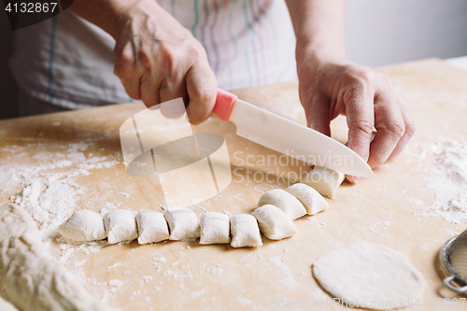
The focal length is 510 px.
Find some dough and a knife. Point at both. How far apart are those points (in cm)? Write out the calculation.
Dough: at (370, 276), depth: about 36.8 cm
Knife: at (288, 137), depth: about 47.6 cm
Offset in the image plane: about 11.6 cm
Depth offset = 47.6 - 36.8 = 10.8 cm
Distance = sqrt(offset in the image plane^2 + depth offset^2) = sqrt(11.6^2 + 10.8^2) = 15.8 cm
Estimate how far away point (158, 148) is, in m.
0.542
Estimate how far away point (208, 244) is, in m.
0.402
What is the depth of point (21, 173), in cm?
48.8
